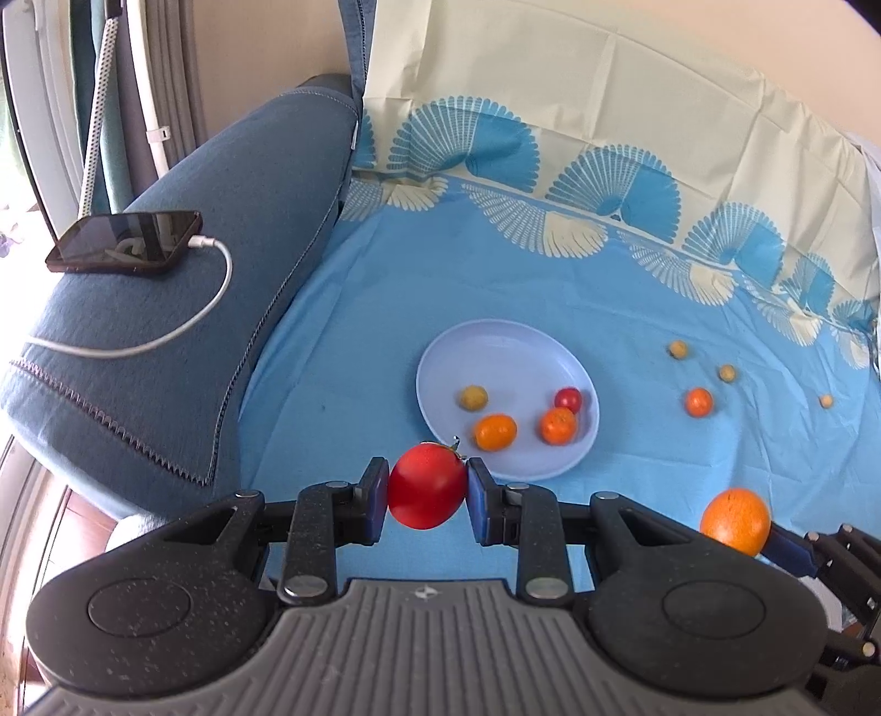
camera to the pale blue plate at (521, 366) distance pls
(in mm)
453 millimetres

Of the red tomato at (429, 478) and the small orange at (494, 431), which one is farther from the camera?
the small orange

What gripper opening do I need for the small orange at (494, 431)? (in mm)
42 millimetres

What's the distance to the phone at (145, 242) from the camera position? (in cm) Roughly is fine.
27 centimetres

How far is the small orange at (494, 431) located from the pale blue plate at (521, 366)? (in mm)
109 millimetres

